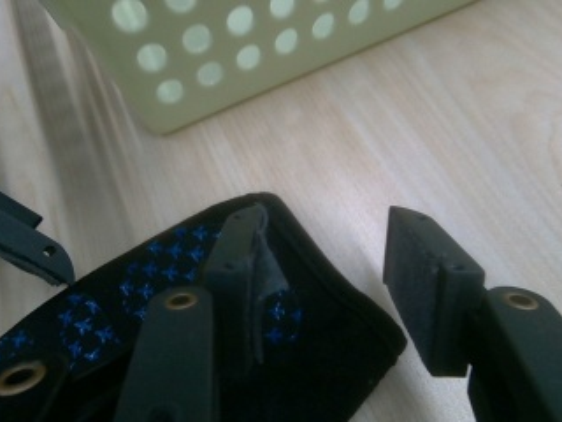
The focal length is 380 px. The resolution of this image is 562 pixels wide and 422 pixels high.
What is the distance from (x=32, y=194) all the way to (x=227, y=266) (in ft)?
0.386

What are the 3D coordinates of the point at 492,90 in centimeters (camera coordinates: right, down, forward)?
(8.3, -4.7, 14.7)

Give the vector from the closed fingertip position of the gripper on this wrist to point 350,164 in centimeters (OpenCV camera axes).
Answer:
(1.4, -2.4, 2.8)

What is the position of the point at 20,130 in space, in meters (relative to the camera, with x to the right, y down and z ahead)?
(-0.111, -0.034, 0.164)

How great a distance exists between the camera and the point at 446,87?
0.149 metres

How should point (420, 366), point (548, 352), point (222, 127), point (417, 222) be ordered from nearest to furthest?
point (548, 352) < point (417, 222) < point (420, 366) < point (222, 127)

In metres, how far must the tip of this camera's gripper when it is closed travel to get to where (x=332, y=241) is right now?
0.018

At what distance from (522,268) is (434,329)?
67 mm

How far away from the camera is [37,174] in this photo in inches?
6.04

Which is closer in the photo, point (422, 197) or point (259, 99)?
point (422, 197)

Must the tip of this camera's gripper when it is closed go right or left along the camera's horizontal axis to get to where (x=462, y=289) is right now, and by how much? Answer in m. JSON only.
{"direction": "right", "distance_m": 0.021}

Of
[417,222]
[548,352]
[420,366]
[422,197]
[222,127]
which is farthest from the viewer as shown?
[222,127]

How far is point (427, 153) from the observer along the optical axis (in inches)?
5.45

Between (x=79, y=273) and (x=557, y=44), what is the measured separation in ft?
0.673

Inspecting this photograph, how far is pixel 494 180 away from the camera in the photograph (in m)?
0.132

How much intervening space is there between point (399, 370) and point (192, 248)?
7.1 cm

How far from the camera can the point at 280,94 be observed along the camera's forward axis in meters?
0.156

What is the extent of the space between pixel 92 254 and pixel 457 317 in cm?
12.0

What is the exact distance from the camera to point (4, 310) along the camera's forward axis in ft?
0.430

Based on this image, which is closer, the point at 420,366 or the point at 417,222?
the point at 417,222

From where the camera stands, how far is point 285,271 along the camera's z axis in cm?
11.2

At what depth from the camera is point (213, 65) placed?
131 mm

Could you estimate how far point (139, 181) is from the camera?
0.147 metres

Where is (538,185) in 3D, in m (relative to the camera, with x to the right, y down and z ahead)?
(0.089, -0.009, 0.129)

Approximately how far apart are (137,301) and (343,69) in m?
0.118

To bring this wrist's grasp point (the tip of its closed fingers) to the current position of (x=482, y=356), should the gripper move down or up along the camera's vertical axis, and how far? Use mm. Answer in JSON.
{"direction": "down", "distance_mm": 19}

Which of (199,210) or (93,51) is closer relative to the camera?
(93,51)
